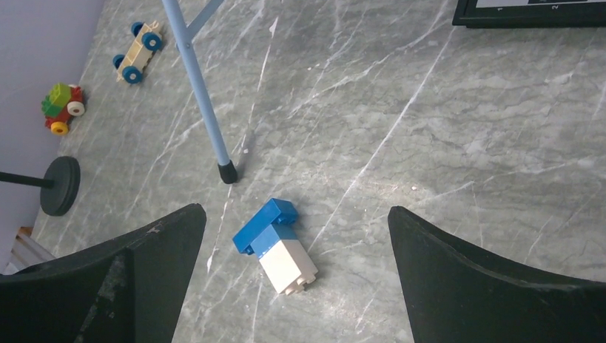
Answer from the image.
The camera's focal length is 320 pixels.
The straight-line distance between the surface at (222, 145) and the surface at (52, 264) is 28 cm.
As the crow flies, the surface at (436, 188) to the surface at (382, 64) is 13 cm.
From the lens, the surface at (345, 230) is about 30 cm away.
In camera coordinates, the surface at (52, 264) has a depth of 8 cm.
